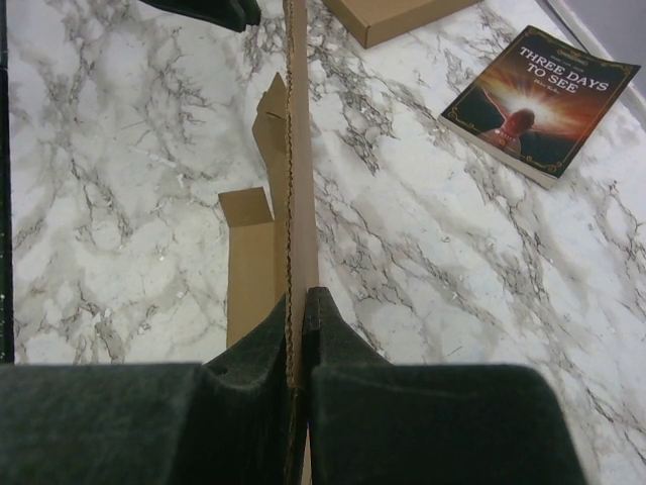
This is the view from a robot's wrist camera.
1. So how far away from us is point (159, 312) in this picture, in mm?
Approximately 368 mm.
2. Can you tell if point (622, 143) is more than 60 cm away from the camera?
No.
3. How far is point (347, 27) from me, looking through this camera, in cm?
Close to 52.0 cm.
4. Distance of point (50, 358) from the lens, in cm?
The camera is 35.0 cm from point (50, 358).
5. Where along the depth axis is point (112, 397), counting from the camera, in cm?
I'd estimate 3.2 cm.
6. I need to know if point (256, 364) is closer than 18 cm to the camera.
Yes.
